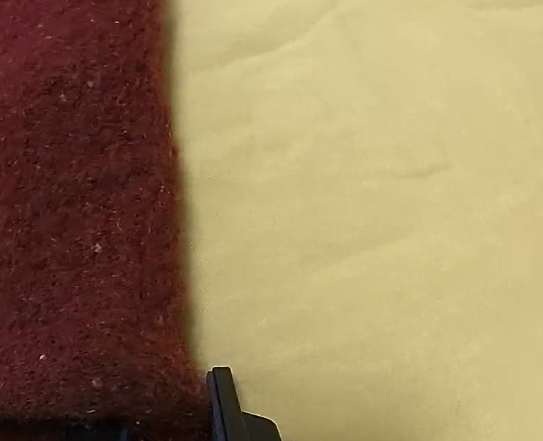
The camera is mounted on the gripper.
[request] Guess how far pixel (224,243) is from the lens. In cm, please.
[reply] That's 12.4cm.
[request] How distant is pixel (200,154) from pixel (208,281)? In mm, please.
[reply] Around 39mm.
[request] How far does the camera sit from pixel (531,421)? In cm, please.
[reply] I'd estimate 12.4cm.
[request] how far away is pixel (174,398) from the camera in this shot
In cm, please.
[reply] 9.1cm from the camera.
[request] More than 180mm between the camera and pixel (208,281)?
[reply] No.
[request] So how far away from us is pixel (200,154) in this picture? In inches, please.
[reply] 5.2in.
